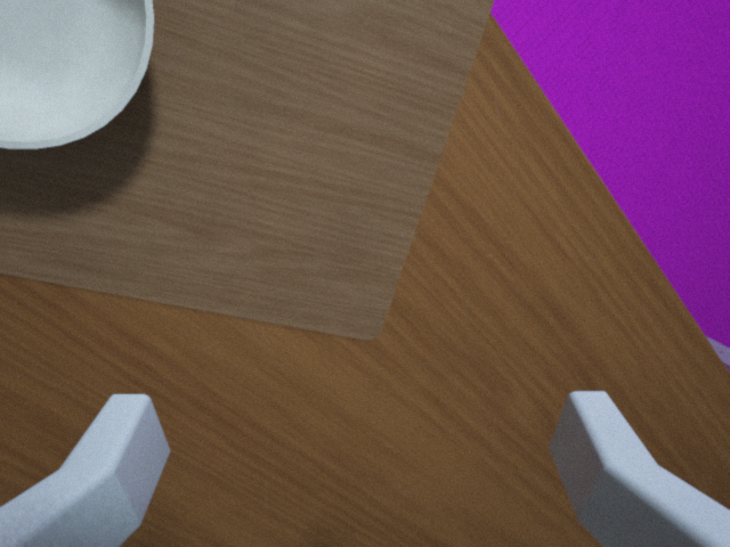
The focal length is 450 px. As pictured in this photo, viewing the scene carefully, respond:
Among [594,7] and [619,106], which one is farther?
[619,106]

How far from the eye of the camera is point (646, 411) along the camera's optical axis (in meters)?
0.382

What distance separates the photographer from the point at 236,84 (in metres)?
0.235

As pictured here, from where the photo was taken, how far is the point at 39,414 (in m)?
0.273

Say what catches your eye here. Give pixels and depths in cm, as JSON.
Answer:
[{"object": "bowl", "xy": [69, 66], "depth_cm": 21.4}]

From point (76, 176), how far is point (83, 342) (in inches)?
3.84

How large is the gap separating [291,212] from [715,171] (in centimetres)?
136.4

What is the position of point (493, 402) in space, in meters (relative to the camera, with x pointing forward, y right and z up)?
(0.344, 0.098, -0.099)

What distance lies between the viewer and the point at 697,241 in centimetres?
125.6

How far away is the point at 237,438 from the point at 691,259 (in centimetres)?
140.7

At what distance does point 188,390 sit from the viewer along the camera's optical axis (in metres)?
0.288

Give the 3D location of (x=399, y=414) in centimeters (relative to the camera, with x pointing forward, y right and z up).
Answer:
(32.9, 2.5, -10.3)

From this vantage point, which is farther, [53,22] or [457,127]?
[457,127]

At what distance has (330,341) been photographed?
0.976 feet

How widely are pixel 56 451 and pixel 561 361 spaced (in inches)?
13.91

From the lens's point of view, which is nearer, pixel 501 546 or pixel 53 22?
pixel 53 22

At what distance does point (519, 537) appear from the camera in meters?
0.403

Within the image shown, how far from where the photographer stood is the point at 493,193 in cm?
28.6
